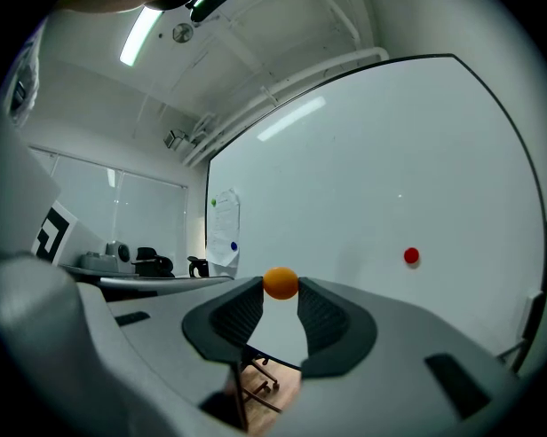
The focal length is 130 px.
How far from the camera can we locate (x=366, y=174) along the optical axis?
0.238 metres

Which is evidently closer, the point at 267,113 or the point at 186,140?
the point at 267,113

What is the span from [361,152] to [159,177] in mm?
2831

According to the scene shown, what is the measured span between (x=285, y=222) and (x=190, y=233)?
248.3 cm

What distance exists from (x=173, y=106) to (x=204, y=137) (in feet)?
3.173

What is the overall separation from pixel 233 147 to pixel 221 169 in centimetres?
11.5

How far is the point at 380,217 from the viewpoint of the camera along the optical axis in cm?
21.9

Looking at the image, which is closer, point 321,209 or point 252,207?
point 321,209

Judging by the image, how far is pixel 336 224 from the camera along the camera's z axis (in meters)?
0.272

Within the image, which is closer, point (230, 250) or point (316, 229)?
point (316, 229)

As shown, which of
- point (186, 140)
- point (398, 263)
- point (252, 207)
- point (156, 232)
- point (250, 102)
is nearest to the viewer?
point (398, 263)

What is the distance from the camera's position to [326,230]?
0.284 metres

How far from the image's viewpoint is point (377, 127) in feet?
0.719

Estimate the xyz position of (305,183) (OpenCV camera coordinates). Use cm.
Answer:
(7.9, -8.7, 32.5)

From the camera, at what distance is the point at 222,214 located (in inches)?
21.05

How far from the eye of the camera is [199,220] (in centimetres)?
244.0

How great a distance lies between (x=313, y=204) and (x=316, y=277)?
6.80 inches

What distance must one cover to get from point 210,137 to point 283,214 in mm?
2109

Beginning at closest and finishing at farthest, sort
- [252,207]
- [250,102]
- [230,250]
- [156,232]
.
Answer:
[252,207] → [230,250] → [250,102] → [156,232]

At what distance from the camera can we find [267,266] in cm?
37.3

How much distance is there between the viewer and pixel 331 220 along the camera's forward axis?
279 mm

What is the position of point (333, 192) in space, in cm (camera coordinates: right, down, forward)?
(13.4, -5.7, 28.1)

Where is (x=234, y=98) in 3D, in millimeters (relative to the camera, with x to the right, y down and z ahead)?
(-659, -1976, 1728)
